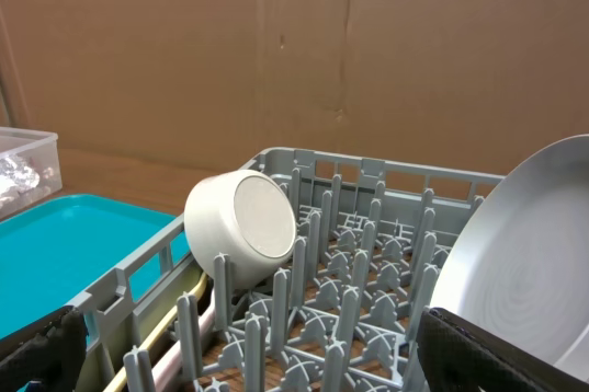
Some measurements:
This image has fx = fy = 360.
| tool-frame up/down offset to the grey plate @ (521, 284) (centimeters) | 8 down |
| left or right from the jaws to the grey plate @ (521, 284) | right |
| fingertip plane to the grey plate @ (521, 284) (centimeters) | 12 |
